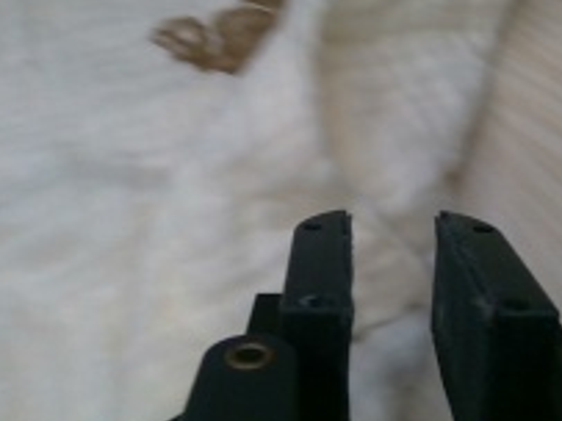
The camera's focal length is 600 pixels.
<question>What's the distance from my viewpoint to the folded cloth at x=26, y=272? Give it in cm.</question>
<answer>16.9</answer>
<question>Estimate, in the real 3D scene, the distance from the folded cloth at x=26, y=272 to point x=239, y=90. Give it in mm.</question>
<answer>81</answer>
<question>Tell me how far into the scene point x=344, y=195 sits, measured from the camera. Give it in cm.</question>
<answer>16.6</answer>
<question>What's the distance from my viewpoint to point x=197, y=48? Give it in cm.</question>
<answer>20.3</answer>
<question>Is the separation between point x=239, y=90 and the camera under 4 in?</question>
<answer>no</answer>
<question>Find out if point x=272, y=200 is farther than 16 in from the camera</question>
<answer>no</answer>
